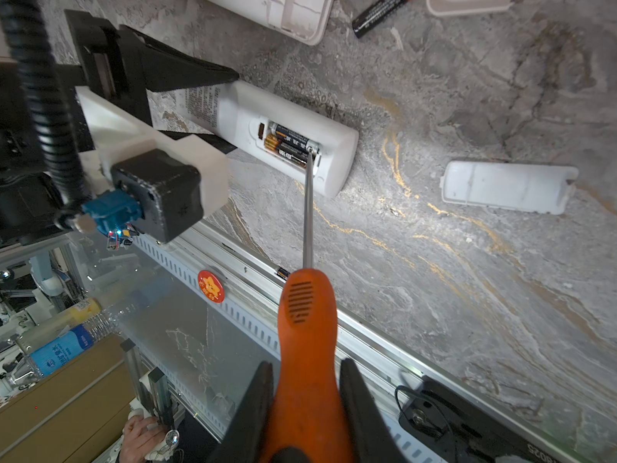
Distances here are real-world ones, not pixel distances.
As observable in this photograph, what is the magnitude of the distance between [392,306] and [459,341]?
0.054 m

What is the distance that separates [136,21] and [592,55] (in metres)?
0.350

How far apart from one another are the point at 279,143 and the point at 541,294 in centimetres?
19.9

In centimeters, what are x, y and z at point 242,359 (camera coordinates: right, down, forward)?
(-10.2, 18.5, 39.9)

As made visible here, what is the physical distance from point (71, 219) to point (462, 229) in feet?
0.693

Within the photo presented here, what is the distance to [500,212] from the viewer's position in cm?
16.0

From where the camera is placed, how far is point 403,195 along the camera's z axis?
0.185 meters

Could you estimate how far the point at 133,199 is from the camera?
114mm

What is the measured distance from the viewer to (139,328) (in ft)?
2.018

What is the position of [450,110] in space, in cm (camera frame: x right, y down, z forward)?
(8.3, -6.7, 15.3)

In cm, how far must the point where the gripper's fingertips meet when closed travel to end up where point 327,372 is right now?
2.2

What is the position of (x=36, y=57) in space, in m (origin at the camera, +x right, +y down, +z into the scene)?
(-0.082, -0.049, 0.075)

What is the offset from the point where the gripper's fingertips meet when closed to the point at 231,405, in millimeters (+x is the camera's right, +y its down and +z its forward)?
(-143, 260, 397)

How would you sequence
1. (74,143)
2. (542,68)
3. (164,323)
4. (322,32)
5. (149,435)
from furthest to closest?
1. (149,435)
2. (164,323)
3. (322,32)
4. (542,68)
5. (74,143)

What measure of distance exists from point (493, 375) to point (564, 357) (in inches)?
1.85

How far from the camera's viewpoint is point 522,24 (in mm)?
126

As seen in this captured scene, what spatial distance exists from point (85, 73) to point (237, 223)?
0.175 metres

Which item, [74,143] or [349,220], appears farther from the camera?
[349,220]

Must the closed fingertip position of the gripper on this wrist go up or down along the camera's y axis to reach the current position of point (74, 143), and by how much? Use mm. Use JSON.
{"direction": "up", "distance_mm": 79}

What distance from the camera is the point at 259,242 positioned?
28.3 centimetres

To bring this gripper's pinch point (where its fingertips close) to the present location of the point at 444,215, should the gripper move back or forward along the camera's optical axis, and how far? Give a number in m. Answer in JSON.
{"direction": "forward", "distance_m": 0.082}

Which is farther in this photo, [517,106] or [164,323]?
[164,323]

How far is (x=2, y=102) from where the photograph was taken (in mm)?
127

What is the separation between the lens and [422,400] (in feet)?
0.821

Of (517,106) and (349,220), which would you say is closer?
(517,106)

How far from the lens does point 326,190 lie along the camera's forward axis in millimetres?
190

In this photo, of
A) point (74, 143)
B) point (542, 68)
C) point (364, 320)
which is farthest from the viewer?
point (364, 320)
